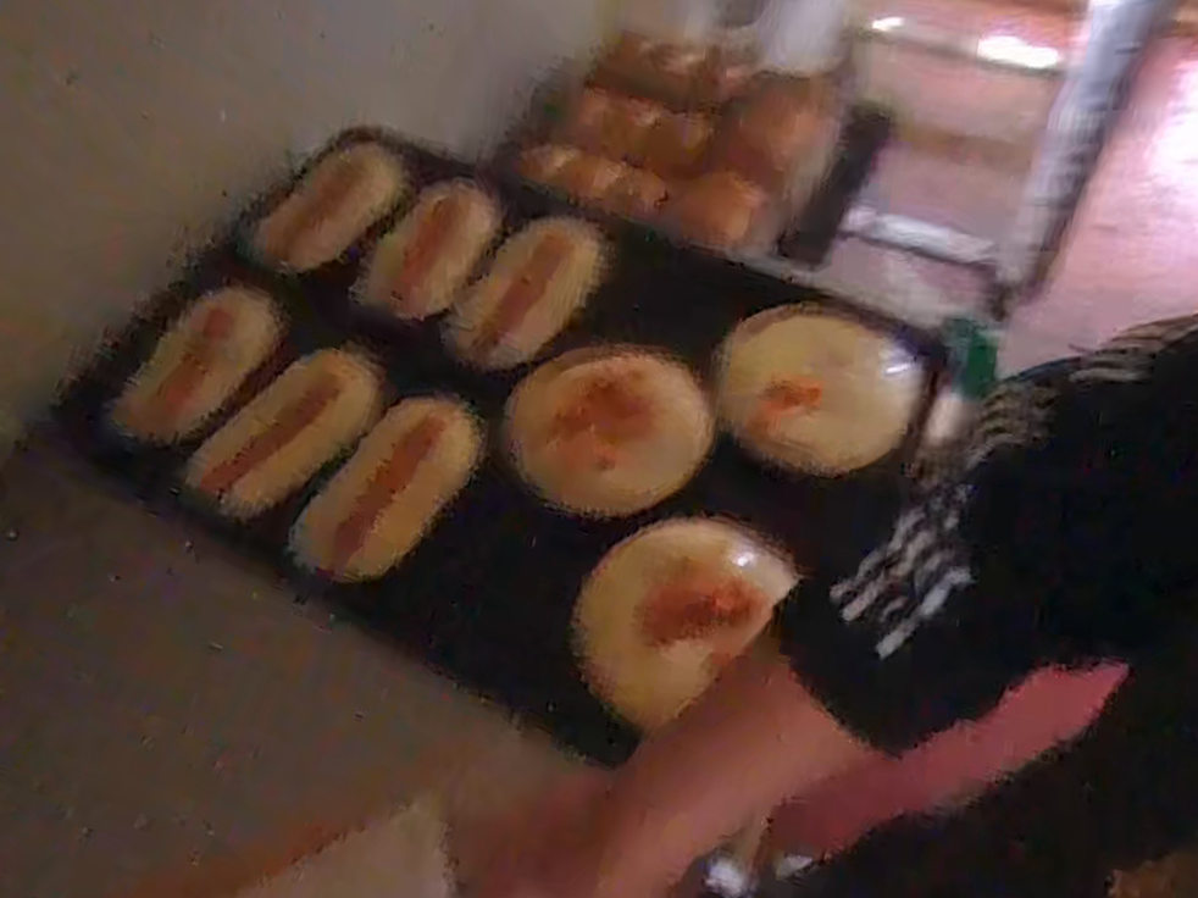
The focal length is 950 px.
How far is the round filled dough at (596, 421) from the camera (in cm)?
71.1
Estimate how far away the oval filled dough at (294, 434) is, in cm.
75.0
